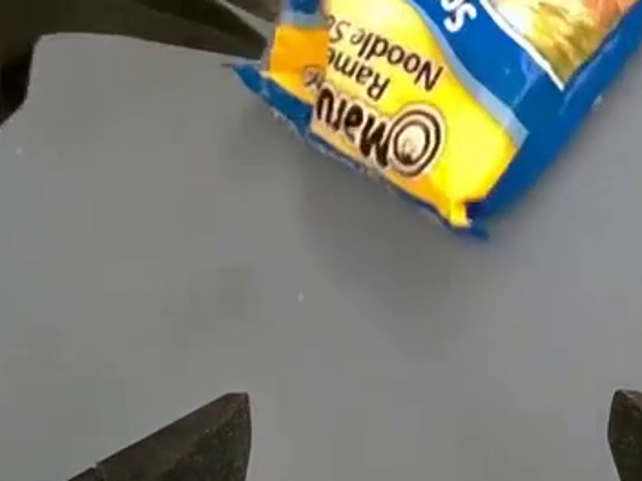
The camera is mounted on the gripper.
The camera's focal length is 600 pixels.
From where the picture was taken, the packet seen at (445, 99) is about 174 mm away.
